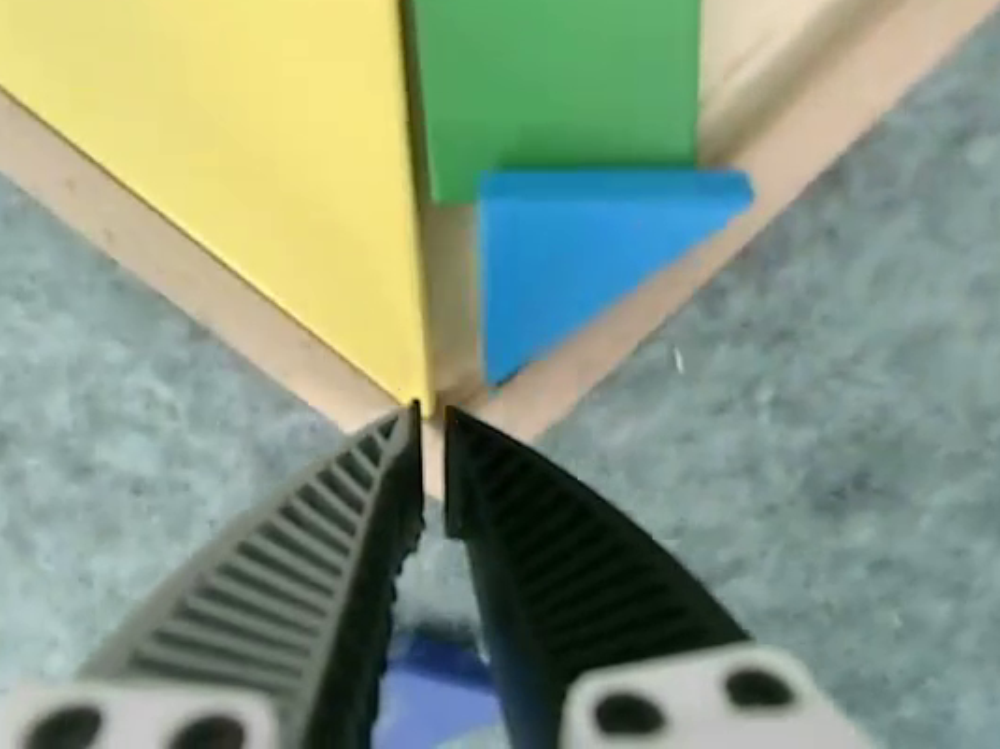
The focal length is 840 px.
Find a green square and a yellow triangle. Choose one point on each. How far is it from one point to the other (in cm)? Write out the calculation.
Green square: at (557, 15), depth: about 10.8 cm
Yellow triangle: at (221, 66), depth: about 11.2 cm
Offset across the image: about 4.5 cm
Depth offset = 11.2 - 10.8 = 0.4 cm
Distance = sqrt(offset across the image^2 + depth offset^2) = sqrt(4.5^2 + 0.4^2) = 4.5 cm
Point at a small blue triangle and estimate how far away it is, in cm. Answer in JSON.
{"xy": [574, 240], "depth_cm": 11.5}
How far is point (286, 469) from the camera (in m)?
0.145
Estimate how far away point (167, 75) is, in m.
0.112
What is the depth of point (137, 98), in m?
0.114
